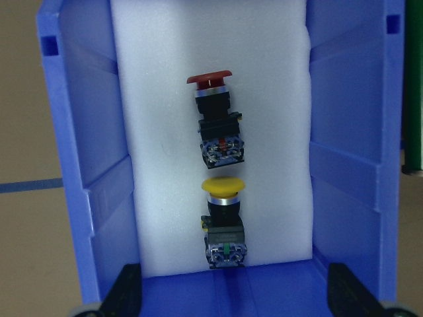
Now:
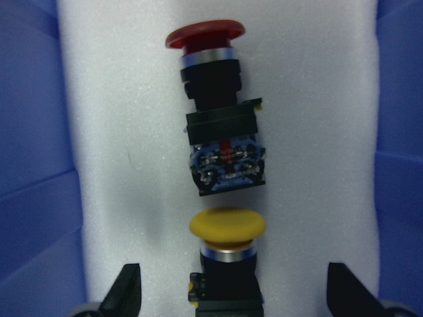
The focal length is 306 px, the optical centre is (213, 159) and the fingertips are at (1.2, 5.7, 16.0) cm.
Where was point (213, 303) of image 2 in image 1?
[216, 228]
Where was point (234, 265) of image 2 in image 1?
[227, 207]
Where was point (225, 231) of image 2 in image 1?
[222, 188]
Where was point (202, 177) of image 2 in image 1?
[209, 158]
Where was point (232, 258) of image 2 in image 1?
[226, 203]
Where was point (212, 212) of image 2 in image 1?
[214, 179]
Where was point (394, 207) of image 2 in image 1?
[318, 174]
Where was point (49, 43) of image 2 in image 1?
[114, 79]
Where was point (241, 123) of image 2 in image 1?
[230, 128]
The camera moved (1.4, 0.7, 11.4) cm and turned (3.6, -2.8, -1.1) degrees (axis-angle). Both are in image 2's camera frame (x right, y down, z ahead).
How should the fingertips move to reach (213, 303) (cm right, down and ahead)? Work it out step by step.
Match in image 1: (216, 228)
Lens distortion: small
Corrected for the turn = (216, 228) rotated by (-3.6, 2.8, 1.1) degrees = (230, 249)
Disparity in y = 249 − 303 = -54 px
Pixels from centre = 249 − 159 = 90 px
Depth = (focal length × move down − pixels from centre × move ahead) / disparity = (306 × 0.7 − 90 × 11.4) / (-54) = (214.2 − 1026) / (-54) = -811.8 / (-54) = 15.0 cm
Right of the camera = (x − centre x) × depth / focal length = (213 − 213) × 15.0 / 306 = 0.0 cm
Down from the camera = (y − centre y) × depth / focal length = (303 − 159) × 15.0 / 306 = 7.1 cm
From the fingertips = (right, down, depth) − fingertips = (0.0, 7.1, 15.0) − (1.2, 5.7, 16.0) = (-1.2, 1.4, -1.0) cm
If I closed now, would that point be between the fingertips? maybe
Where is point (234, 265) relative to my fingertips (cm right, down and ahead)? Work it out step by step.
Match in image 1: (227, 207)
Lens distortion: small
Corrected for the turn = (227, 207) rotated by (-3.6, 2.8, 1.1) degrees = (241, 228)
Disparity in y = 228 − 265 = -37 px
Pixels from centre = 228 − 159 = 69 px
Depth = (focal length × move down − pixels from centre × move ahead) / disparity = (306 × 0.7 − 69 × 11.4) / (-37) = (214.2 − 786.6) / (-37) = -572.4 / (-37) = 15.5 cm
Right of the camera = (x − centre x) × depth / focal length = (234 − 213) × 15.5 / 306 = 1.1 cm
Down from the camera = (y − centre y) × depth / focal length = (265 − 159) × 15.5 / 306 = 5.4 cm
From the fingertips = (right, down, depth) − fingertips = (1.1, 5.4, 15.5) − (1.2, 5.7, 16.0) = (-0.1, -0.3, -0.5) cm
If I closed now, would that point be between the fingertips? yes
